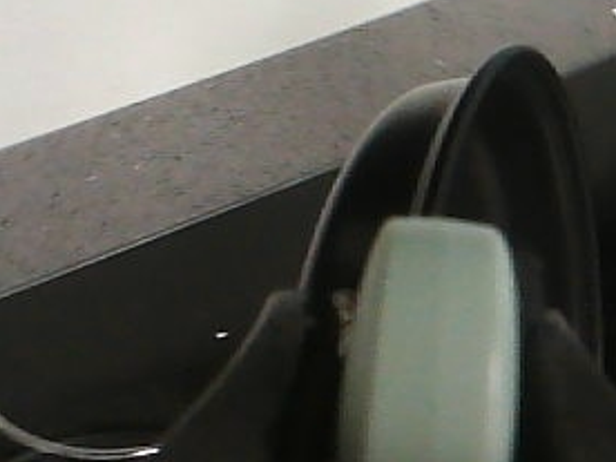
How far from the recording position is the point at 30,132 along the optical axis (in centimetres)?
58.9

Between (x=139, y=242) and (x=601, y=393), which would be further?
(x=139, y=242)

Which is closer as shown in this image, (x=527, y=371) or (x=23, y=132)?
(x=527, y=371)

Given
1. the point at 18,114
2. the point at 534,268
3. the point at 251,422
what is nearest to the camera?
the point at 251,422

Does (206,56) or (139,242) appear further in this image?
(206,56)

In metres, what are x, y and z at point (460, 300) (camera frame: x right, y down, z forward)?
(0.014, 0.006, 0.102)

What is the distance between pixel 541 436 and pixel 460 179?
11.1 cm

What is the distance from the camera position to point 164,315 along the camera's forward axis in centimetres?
50.4

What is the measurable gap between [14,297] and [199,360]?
9.6 cm

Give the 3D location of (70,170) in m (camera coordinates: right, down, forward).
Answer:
(-0.121, -0.032, 0.580)

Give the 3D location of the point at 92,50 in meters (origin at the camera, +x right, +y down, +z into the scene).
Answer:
(-0.109, -0.092, 0.567)

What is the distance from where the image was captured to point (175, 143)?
23.17 inches

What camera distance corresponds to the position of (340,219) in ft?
0.64

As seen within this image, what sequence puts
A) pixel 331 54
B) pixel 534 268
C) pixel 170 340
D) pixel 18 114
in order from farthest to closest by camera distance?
pixel 331 54 → pixel 18 114 → pixel 170 340 → pixel 534 268

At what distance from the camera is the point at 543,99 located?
22.9 centimetres

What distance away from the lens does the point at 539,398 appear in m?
0.10

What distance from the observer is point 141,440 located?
453 millimetres

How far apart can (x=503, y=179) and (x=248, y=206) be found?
325 millimetres

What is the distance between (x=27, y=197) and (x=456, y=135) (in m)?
0.42

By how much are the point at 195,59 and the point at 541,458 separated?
1.711 ft

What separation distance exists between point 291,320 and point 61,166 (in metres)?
0.49

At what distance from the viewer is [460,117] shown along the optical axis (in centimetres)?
17.8

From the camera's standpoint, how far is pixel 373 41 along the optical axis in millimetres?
633
